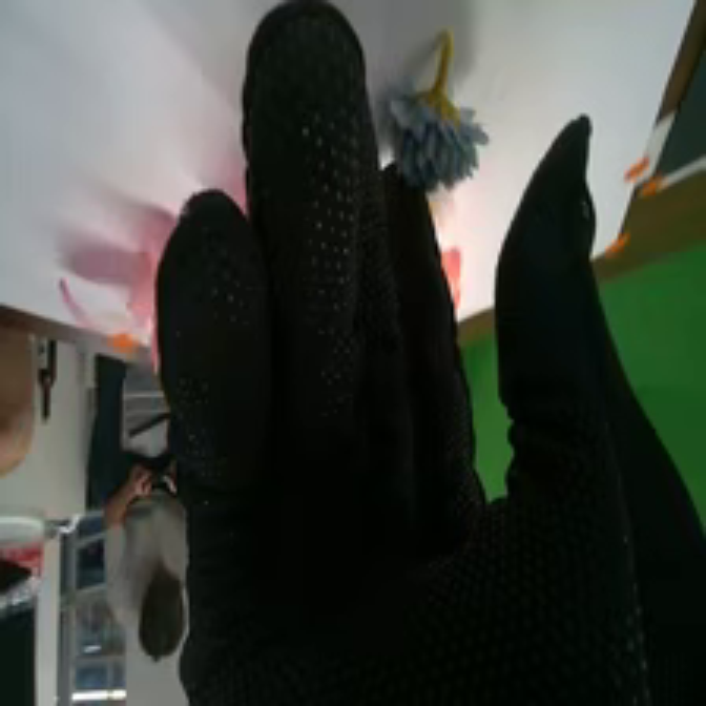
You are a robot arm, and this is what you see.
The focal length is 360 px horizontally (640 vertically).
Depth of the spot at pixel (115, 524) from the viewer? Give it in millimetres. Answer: 1792 millimetres.
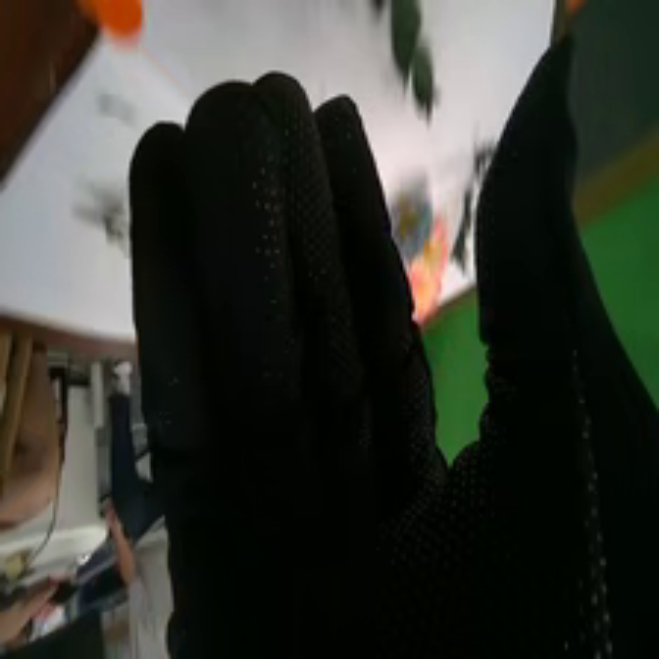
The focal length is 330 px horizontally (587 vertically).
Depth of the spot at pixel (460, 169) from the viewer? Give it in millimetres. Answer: 252 millimetres.
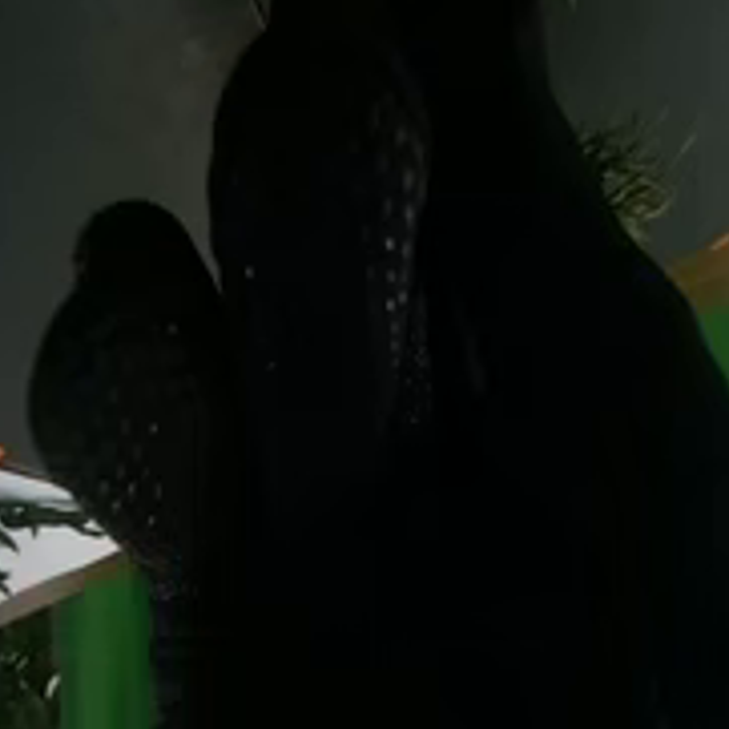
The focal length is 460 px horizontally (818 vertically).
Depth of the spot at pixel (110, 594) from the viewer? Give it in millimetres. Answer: 1316 millimetres.
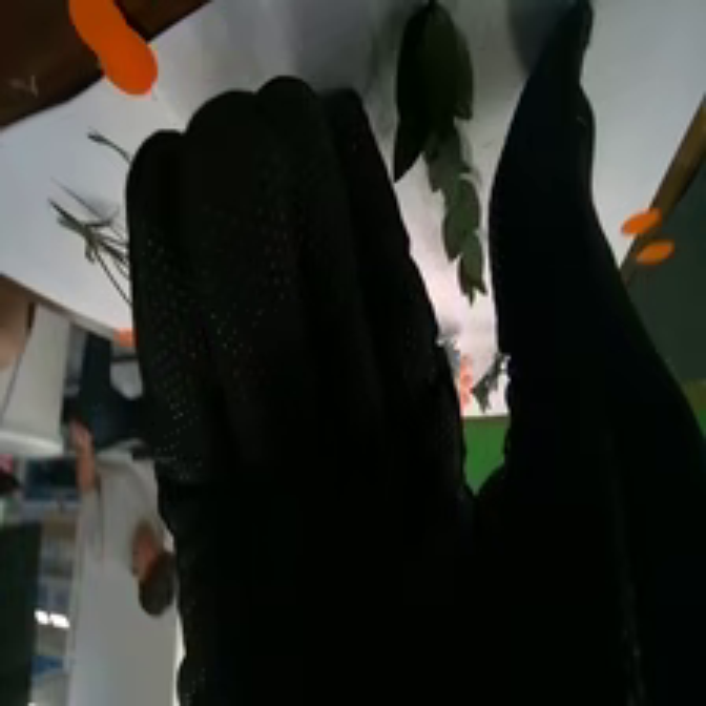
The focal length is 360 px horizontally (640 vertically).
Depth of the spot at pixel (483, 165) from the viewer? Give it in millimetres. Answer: 127 millimetres.
